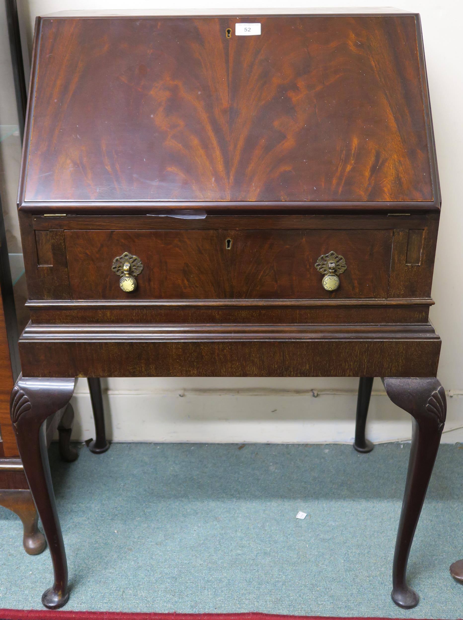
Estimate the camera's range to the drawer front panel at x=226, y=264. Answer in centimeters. 152.5 centimeters
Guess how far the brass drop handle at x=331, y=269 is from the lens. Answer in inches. 59.8 inches
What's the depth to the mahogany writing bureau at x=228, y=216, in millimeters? 1493 millimeters
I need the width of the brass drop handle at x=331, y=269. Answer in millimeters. 54 millimeters
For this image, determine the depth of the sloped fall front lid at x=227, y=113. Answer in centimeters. 153.5 centimeters
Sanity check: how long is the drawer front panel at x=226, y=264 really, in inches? 22.8 inches
